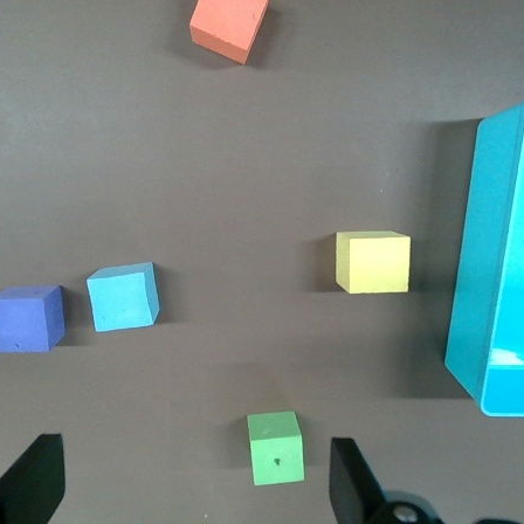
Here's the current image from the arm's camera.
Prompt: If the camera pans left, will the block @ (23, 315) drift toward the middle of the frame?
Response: Yes.

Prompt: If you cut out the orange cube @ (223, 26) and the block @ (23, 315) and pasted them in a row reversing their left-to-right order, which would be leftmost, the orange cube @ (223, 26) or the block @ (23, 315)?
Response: The orange cube.

